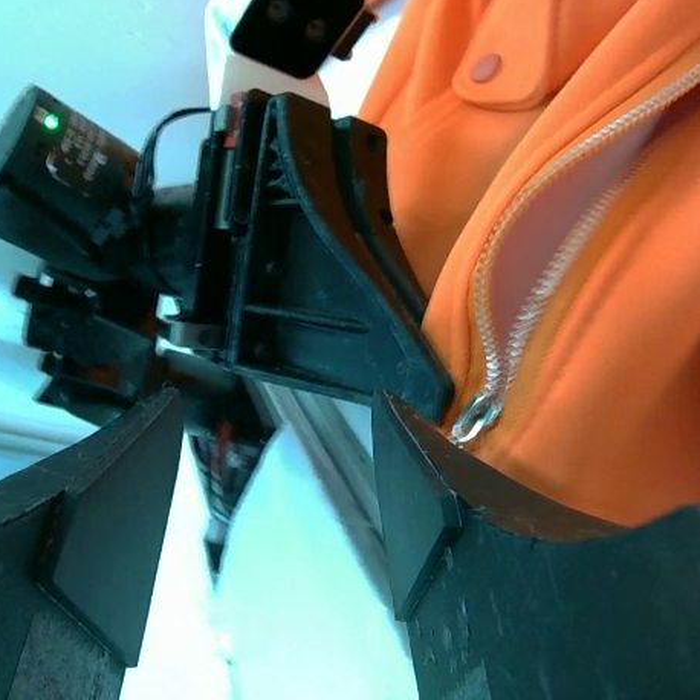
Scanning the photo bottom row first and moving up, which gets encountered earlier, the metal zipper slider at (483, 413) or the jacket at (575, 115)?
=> the metal zipper slider
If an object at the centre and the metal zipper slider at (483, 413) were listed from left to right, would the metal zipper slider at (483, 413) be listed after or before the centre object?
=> after
